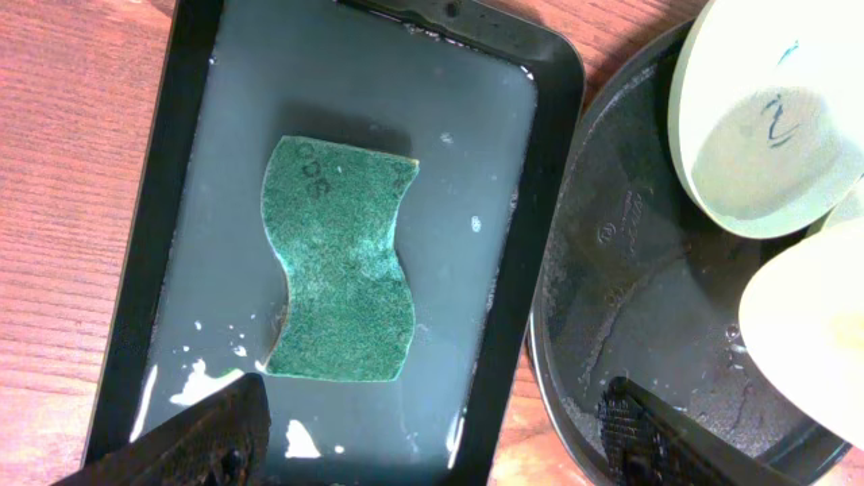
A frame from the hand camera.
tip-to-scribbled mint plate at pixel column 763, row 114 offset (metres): 0.221 right; 0.022 up; 0.231 forward
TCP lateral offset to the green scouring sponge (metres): 0.046 left
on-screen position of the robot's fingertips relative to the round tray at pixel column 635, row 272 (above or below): below
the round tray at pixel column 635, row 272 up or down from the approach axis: down
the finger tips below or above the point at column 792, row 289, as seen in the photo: below
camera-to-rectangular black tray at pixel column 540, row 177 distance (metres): 0.247
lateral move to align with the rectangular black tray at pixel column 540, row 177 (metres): 0.060 right
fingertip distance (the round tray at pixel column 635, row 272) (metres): 0.237
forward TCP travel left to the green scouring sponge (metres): 0.117
